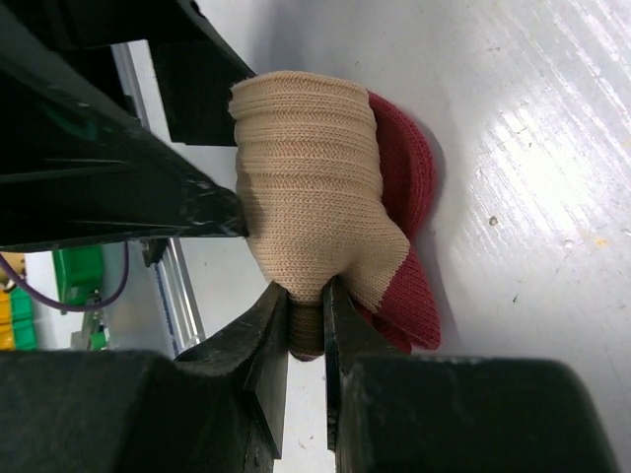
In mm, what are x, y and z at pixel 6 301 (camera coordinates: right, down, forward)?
(-1661, 348, 2006)

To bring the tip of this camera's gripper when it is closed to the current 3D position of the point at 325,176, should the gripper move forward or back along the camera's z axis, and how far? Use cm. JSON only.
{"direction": "back", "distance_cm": 3.0}

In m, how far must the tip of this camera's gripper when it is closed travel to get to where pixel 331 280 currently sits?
0.019

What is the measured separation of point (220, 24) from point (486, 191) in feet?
0.711

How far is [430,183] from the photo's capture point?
0.130 m

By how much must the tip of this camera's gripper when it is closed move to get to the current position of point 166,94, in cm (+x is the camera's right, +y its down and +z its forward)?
(-7.3, -8.8, 4.1)

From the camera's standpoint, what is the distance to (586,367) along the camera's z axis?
10.2cm

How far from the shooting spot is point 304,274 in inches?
4.78

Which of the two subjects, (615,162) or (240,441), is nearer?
(240,441)

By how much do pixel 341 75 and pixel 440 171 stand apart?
0.216 feet

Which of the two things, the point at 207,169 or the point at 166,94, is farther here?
the point at 207,169

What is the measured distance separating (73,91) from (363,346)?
9.9 centimetres

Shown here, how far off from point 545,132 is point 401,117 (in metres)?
0.046

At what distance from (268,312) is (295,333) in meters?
0.028

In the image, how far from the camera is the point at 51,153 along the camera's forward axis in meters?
0.112

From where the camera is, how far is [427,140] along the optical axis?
134 mm

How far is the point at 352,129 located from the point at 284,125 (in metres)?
0.022

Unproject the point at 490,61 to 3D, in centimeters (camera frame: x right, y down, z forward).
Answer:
(4.9, -5.1, 11.4)

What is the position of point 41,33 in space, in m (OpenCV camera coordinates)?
(-0.110, -0.078, 0.150)

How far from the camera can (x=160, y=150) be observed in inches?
4.34

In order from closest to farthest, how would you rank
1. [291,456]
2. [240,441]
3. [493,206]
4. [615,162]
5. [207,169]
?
[240,441], [615,162], [493,206], [291,456], [207,169]

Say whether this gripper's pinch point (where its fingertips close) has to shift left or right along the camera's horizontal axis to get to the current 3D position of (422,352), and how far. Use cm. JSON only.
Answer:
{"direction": "right", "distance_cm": 4.1}

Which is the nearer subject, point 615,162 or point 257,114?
point 615,162

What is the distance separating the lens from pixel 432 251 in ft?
0.451

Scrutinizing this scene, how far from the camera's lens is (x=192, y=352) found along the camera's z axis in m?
0.076

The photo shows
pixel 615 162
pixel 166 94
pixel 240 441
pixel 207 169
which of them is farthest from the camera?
pixel 207 169

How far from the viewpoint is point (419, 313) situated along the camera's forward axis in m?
0.129
